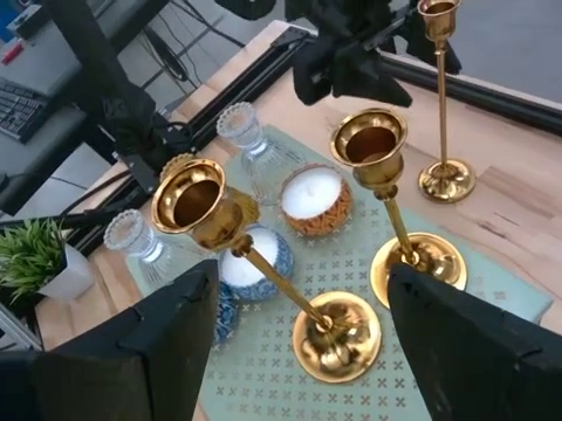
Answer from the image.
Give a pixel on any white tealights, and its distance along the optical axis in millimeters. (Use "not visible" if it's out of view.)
(312, 192), 327 mm
